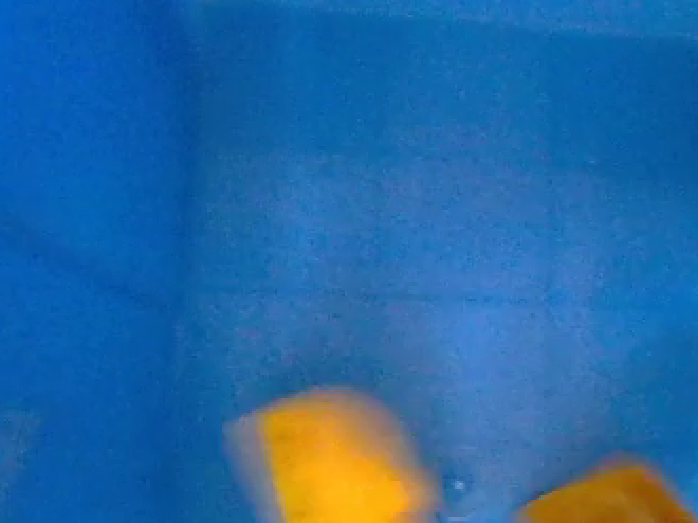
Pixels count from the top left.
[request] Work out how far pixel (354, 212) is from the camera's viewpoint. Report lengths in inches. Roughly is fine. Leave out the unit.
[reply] 8
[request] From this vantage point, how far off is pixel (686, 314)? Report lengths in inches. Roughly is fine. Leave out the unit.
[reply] 8
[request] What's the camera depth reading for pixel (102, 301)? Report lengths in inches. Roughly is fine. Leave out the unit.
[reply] 5
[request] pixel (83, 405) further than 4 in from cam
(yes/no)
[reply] yes
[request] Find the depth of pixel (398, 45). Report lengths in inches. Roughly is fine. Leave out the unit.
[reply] 8
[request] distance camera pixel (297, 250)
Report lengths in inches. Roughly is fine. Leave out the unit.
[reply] 8
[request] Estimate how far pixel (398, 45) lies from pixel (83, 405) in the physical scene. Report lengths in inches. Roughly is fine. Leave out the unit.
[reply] 4
